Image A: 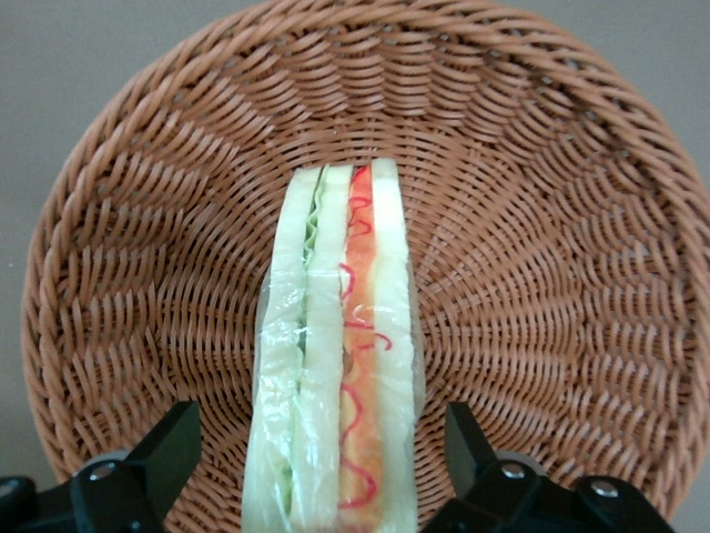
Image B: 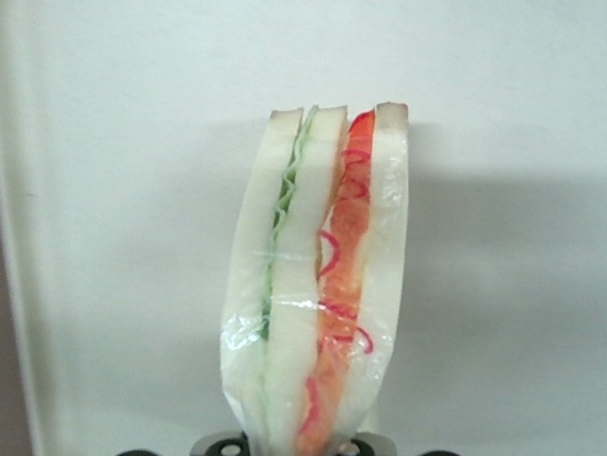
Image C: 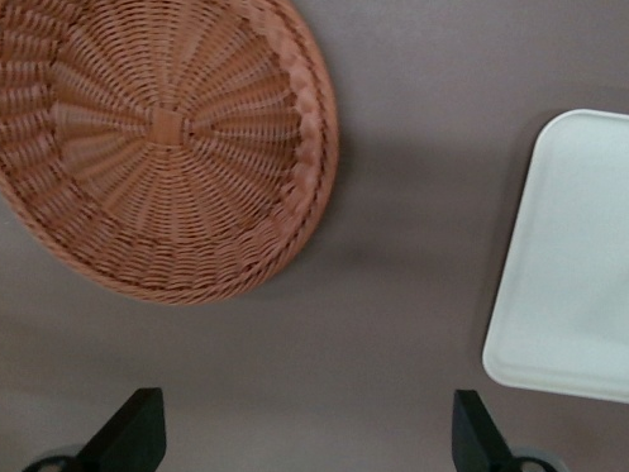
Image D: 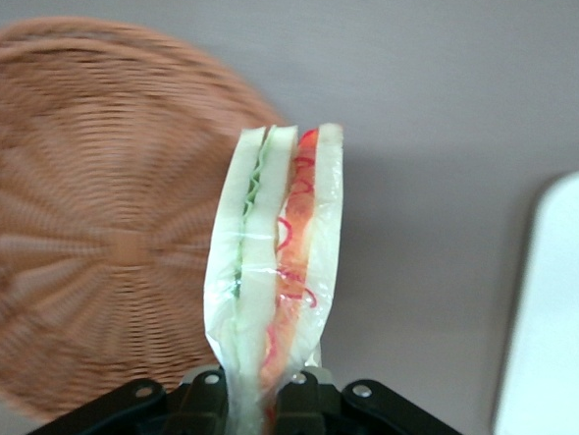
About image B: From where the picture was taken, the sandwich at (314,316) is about 122 millimetres away.
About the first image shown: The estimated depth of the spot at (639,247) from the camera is 189 millimetres.
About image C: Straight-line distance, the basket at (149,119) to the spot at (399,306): 280 millimetres.
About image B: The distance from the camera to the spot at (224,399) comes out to 253 millimetres.
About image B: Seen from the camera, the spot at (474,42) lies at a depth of 204 millimetres.
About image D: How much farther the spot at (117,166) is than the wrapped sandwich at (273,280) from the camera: 153 millimetres.
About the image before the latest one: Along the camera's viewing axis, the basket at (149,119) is 429 millimetres out.
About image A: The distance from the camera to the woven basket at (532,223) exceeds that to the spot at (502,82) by 38 millimetres.
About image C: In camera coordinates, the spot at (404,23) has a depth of 383 millimetres.
